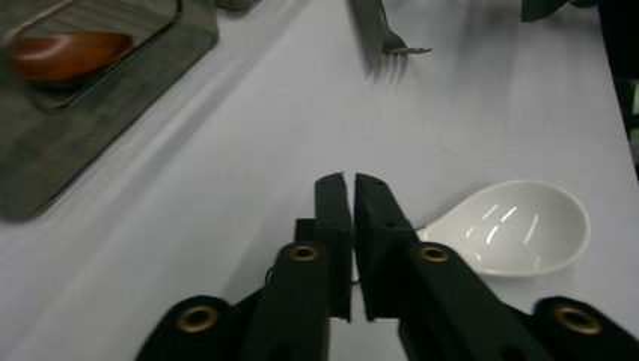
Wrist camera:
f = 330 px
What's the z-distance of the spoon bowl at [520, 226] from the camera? 0.144 m
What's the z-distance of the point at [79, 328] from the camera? 0.114 m
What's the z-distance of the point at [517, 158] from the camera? 0.182 m
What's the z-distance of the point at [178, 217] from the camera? 0.140 m
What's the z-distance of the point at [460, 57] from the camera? 0.229 m
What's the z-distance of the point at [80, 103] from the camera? 0.130 m
